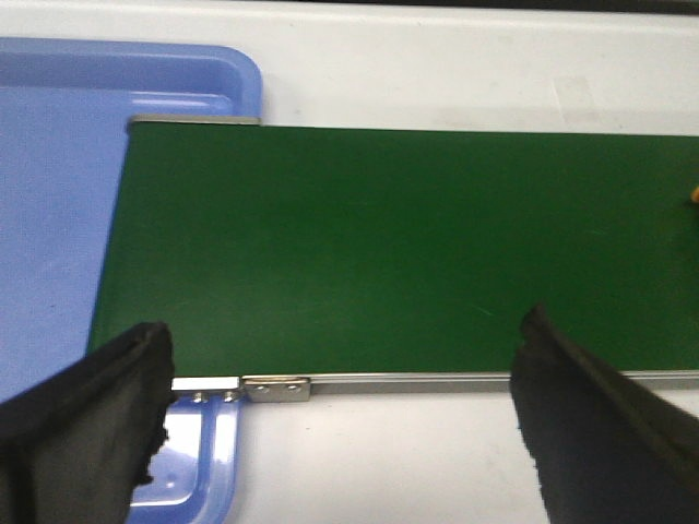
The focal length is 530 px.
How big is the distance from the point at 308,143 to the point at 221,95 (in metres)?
0.122

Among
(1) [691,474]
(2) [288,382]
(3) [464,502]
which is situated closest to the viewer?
(1) [691,474]

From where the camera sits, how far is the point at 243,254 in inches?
11.45

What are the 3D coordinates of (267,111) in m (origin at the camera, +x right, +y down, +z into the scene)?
(-0.064, -0.096, 0.409)

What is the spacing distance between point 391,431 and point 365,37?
31.0 cm

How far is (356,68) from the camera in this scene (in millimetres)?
433

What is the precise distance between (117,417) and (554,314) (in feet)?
0.821

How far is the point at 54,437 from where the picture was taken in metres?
0.070

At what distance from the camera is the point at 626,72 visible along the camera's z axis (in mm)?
448

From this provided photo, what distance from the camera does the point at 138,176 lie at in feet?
1.001

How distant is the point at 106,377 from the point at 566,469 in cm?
7.7

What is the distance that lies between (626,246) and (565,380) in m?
0.250

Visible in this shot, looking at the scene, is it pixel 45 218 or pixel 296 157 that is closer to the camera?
pixel 296 157

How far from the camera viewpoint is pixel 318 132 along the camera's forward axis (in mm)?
325

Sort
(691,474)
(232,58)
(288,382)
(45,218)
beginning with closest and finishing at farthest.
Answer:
(691,474), (288,382), (45,218), (232,58)

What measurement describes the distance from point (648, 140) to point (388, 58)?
0.670 feet

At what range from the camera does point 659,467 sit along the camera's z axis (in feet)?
0.220

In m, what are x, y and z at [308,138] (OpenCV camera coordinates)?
(-0.025, -0.060, 0.323)

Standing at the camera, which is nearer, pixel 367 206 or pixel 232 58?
pixel 367 206

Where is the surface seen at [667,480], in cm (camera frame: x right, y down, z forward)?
(3.9, 3.0, 6.5)

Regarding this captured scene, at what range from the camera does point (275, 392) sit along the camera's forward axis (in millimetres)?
285

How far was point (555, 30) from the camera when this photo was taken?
1.518 feet

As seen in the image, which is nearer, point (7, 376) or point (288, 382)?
point (288, 382)
